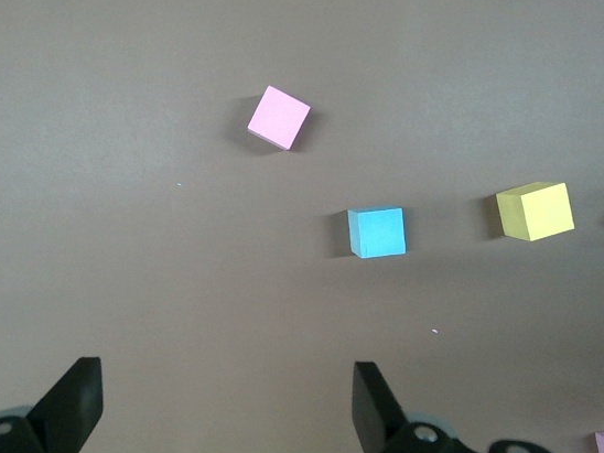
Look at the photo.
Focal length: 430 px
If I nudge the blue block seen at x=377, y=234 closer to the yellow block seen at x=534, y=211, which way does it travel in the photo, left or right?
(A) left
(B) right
B
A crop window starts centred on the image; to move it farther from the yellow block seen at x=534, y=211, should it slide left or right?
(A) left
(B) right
A
